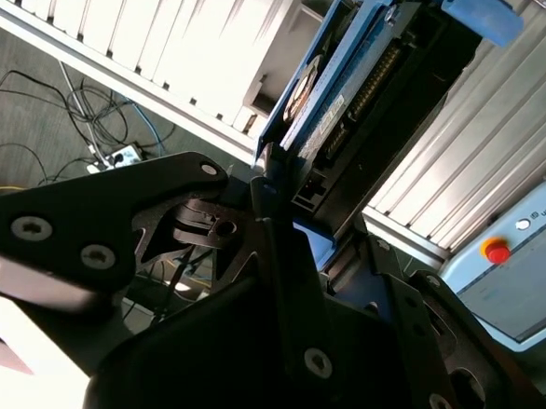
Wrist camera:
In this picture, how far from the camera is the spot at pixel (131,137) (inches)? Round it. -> 57
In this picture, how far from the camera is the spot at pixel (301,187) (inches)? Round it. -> 5
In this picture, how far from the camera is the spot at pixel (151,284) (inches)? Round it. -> 69
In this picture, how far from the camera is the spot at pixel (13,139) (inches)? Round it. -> 59
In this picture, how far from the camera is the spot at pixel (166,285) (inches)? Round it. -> 69
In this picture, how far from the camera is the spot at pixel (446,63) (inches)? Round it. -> 4
